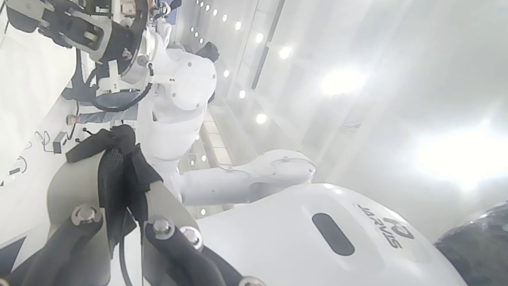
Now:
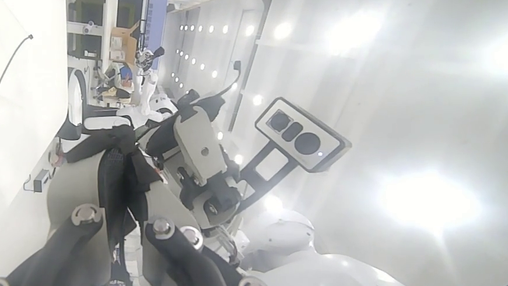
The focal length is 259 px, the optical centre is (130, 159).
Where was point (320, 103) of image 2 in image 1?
[357, 54]
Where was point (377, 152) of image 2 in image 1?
[416, 103]
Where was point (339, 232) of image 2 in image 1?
[365, 189]
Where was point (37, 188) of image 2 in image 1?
[58, 150]
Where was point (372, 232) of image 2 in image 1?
[400, 189]
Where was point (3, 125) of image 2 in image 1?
[14, 70]
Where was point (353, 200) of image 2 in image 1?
[383, 156]
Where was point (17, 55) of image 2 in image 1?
hidden
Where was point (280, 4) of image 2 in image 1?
out of view
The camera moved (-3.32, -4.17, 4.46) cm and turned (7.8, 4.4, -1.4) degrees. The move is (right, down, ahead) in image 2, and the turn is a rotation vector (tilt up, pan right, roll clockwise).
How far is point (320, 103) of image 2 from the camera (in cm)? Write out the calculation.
In image 1: (357, 54)
Lens distortion: small
With the camera's turn undone = (357, 54) rotated by (-7.8, -4.4, 1.4) degrees = (318, 103)
Disparity in x = 318 - 320 = -2 px, too small to triangulate
Estimated depth ≈ 417.9 cm
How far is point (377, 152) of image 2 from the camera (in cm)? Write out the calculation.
In image 1: (416, 103)
Lens distortion: small
With the camera's turn undone = (416, 103) rotated by (-7.8, -4.4, 1.4) degrees = (372, 148)
Disparity in x = 372 - 377 = -5 px, too small to triangulate
Estimated depth ≈ 348.5 cm
